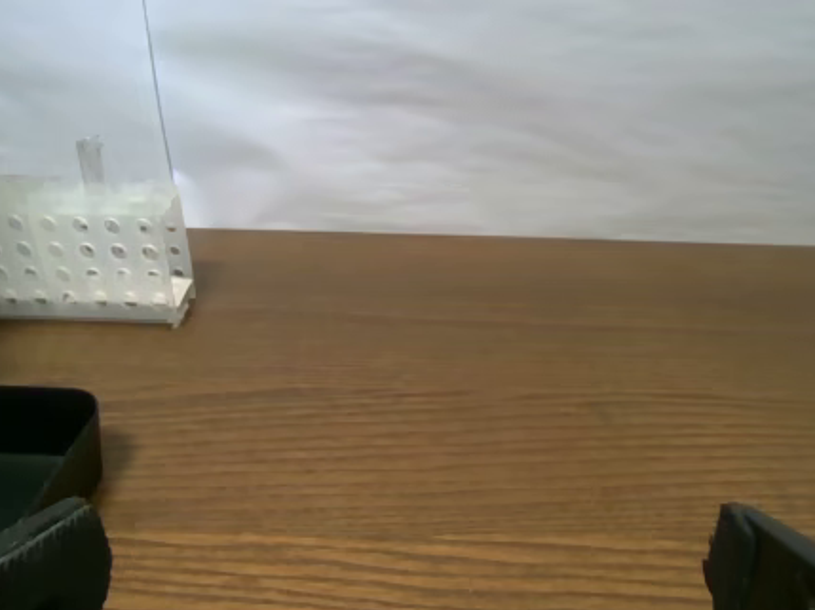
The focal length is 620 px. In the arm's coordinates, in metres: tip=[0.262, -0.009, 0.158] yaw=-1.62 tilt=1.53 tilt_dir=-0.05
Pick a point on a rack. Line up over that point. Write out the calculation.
Rack: at (50, 249)
Where the gripper would land: below the picture
Gap right in the picture ≈ -0.257 m
Gap up in the picture ≈ 0.343 m
Picture right, in the arm's axes = (cos(yaw), sin(yaw)) = (cos(-1.62), sin(-1.62)) = (-0.049, -0.999)
Picture up, in the arm's axes = (-sin(yaw), cos(yaw)) = (0.999, -0.049)
Move = gap right * picture right + gap up * picture up = -0.257 * (-0.049, -0.999) + 0.343 * (0.999, -0.049) = (0.355, 0.240) m
Goal = tip + move = (0.262, -0.009) + (0.355, 0.240) = (0.617, 0.231) m
Length of the move = sqrt(0.355^2 + 0.240^2) = 0.429 m
Lined up before the move (within 0.02 m)? 0.429 >= 0.02, so no
